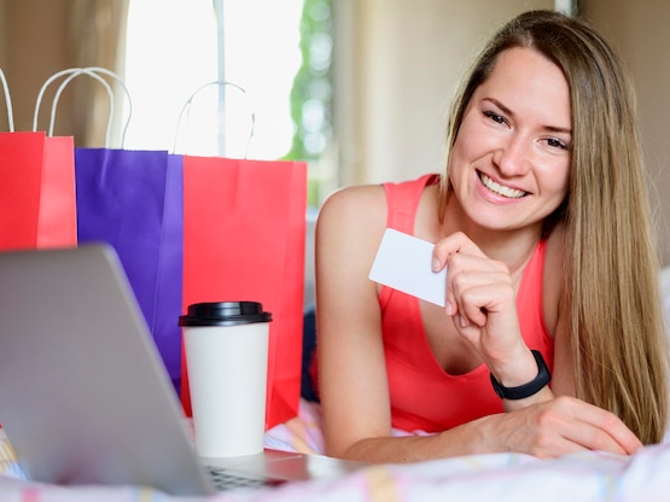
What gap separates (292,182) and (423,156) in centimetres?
222

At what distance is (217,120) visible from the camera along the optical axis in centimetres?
341

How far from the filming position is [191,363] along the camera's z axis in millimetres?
891

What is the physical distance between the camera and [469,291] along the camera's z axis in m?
0.97

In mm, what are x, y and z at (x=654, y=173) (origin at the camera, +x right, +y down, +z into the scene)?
(799, -194, 2183)

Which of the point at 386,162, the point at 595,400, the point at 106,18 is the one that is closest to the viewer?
the point at 595,400

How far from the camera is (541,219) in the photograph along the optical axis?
4.27 feet

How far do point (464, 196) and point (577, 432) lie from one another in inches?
17.2

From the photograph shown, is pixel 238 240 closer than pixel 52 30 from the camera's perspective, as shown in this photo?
Yes

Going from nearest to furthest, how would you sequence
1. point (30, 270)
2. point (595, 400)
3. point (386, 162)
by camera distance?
point (30, 270) → point (595, 400) → point (386, 162)

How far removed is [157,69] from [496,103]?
84.0 inches

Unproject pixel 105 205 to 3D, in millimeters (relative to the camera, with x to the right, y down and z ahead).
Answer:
(-320, -63, 1233)

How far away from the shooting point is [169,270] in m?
1.28

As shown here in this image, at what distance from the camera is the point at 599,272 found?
1181mm

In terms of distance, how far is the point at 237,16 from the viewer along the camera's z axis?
360 cm

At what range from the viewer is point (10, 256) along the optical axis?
583 mm

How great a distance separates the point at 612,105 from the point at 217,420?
68 centimetres

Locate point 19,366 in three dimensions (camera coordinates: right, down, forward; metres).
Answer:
(-0.25, 0.09, 0.69)

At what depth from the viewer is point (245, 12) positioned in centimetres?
365

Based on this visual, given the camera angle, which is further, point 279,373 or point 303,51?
point 303,51

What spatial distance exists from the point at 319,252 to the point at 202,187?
0.20 m

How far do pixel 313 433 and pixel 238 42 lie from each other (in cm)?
255

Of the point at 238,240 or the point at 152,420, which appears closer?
the point at 152,420
